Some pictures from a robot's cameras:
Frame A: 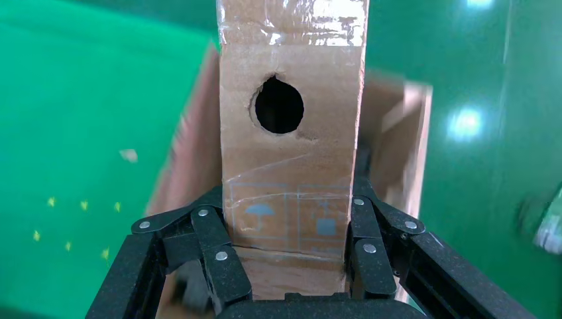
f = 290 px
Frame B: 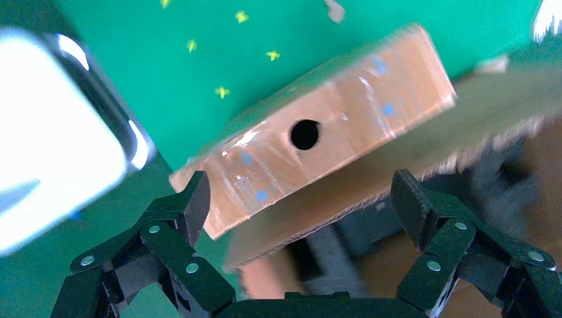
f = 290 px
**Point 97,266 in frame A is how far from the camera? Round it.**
Point 97,266 in frame A has a depth from the camera of 0.51 m.

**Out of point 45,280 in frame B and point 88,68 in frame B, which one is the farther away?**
Comparing how far point 45,280 in frame B and point 88,68 in frame B are from the camera, the farther is point 45,280 in frame B.

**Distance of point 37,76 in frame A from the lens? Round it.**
Along the camera's viewing axis, point 37,76 in frame A is 0.52 m out.

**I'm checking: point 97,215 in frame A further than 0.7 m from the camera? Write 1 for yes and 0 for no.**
0

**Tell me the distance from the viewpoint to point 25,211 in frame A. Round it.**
From the lens, point 25,211 in frame A is about 0.51 m away.

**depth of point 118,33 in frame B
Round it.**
From the lens, point 118,33 in frame B is about 0.37 m away.

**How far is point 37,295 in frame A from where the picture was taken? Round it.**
The z-distance from the camera to point 37,295 in frame A is 0.50 m.

